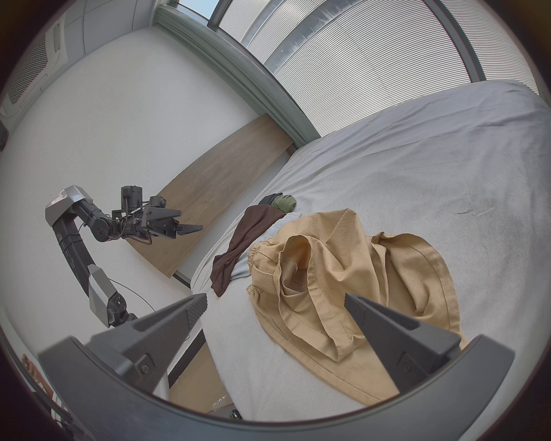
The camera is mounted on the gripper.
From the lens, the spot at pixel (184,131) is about 89 cm away.
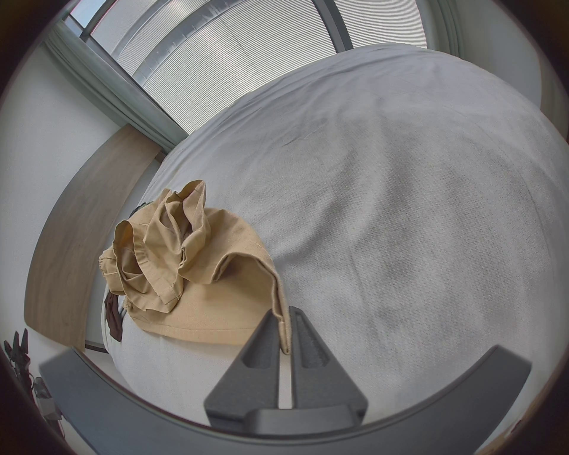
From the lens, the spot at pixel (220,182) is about 27 cm away.
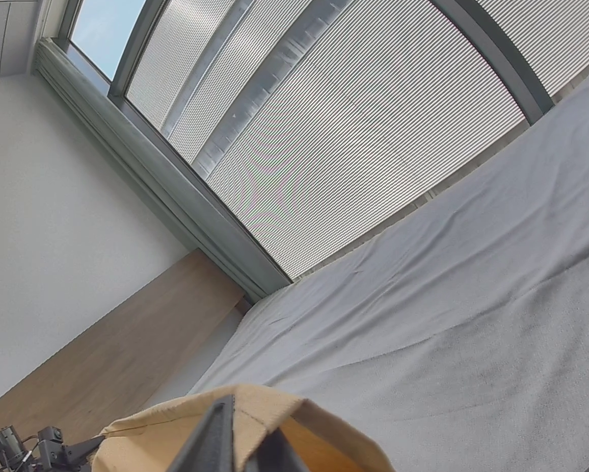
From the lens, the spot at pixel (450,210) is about 76 cm away.
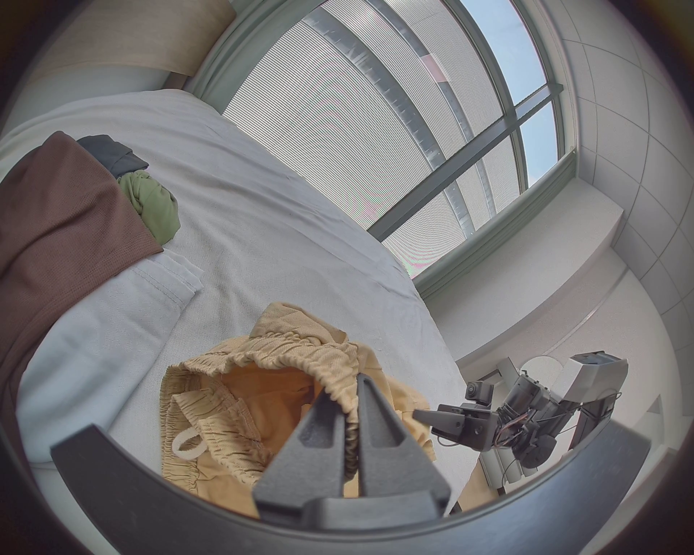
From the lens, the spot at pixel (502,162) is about 120 cm away.
